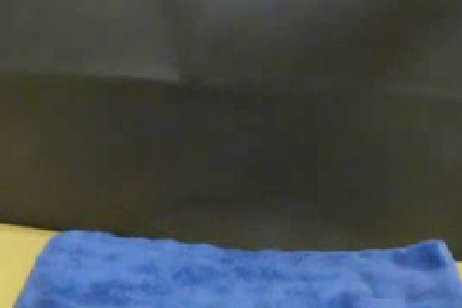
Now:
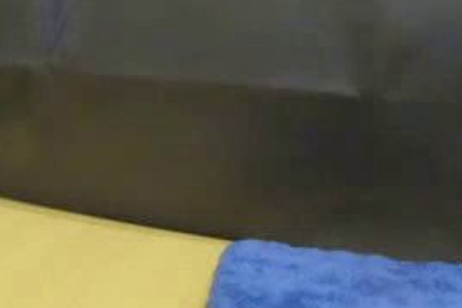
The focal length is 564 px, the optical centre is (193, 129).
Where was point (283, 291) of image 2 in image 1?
[93, 282]
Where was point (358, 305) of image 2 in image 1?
[173, 295]
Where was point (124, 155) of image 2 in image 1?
out of view
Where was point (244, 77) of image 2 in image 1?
[63, 66]
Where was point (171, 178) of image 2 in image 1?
out of view
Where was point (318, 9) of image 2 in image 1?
out of view
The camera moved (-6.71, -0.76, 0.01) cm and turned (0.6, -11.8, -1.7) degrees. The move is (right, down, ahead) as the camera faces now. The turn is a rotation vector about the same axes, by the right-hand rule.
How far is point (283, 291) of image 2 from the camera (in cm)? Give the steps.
In image 1: (93, 282)
Lens distortion: too large to triangulate
Depth by eye: about 43.8 cm
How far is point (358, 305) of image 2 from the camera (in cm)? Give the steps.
In image 1: (173, 295)
Lens distortion: too large to triangulate
Depth by eye: about 43.2 cm
